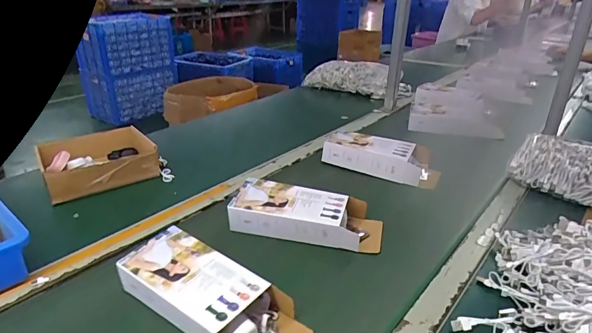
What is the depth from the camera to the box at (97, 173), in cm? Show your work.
Opposite edges: (42, 176), (157, 146)
Actual size across the line of sight ≈ 25.8 cm
Size in the image = √((157 - 42)² + (176 - 146)²) = 119 px
Focal length ≈ 400 px
Distance from the camera = focal length × actual size / size in the image = 400 × 25.8 / 119 = 86.7 cm
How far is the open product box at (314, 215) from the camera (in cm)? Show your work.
Opposite edges: (227, 204), (383, 229)
Actual size across the line of sight ≈ 27.1 cm
Size in the image = √((383 - 227)² + (229 - 204)²) = 158 px
Distance from the camera = focal length × actual size / size in the image = 400 × 27.1 / 158 = 68.6 cm
